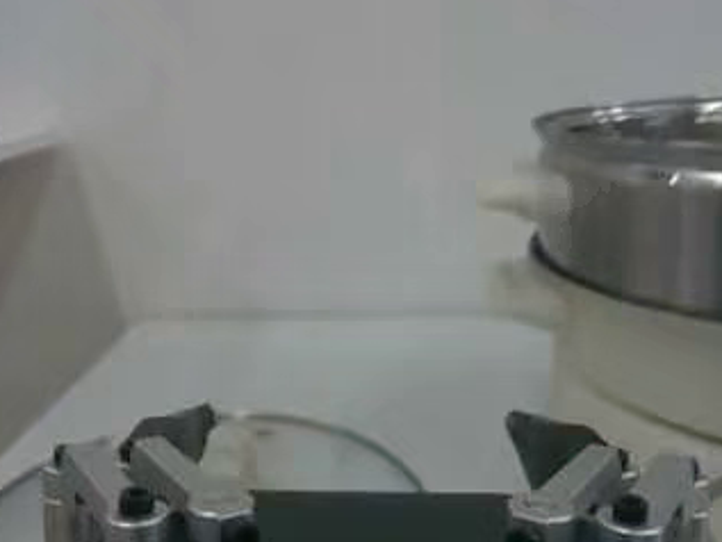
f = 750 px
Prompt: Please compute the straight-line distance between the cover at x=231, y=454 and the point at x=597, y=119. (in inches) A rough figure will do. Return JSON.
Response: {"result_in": 13}

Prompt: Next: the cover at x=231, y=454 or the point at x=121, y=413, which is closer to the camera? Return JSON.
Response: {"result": "cover at x=231, y=454"}

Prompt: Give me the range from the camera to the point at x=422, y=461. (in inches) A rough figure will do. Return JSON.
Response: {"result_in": 20}

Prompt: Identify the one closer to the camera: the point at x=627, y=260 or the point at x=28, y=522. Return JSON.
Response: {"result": "point at x=627, y=260"}

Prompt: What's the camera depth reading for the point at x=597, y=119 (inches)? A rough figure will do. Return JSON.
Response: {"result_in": 19}

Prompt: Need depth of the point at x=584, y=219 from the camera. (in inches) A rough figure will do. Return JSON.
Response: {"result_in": 15}

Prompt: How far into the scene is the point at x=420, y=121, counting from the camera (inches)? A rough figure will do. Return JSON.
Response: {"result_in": 28}

